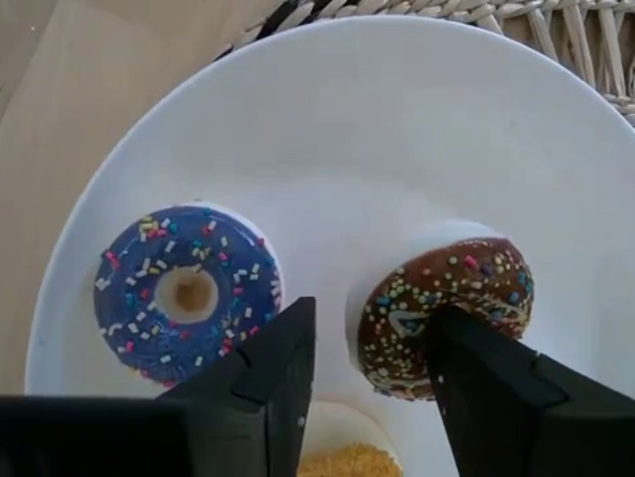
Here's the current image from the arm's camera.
- How far away does the spot at (89, 96) sit from the point where this was shot? Use centimetres. Tell me briefly.
- It's about 12.0 centimeters away.
- Give me the range from the camera to the spot at (218, 211). Use centimetres. Tell me briefly.
- It's 10.5 centimeters away.
- How far back from the lens is the spot at (299, 308)? Use centimetres. Tell me briefly.
- It's 9.7 centimeters away.
- what depth is the spot at (156, 231) at
Use centimetres. Tell me briefly.
- I'd say 9.9 centimeters.
- Estimate depth: the spot at (360, 265). Use centimetres. Tell me briefly.
- 12.8 centimeters from the camera.
- For this image, determine the depth of the spot at (101, 278). Use centimetres. Tell me briefly.
- 9.7 centimeters, roughly.
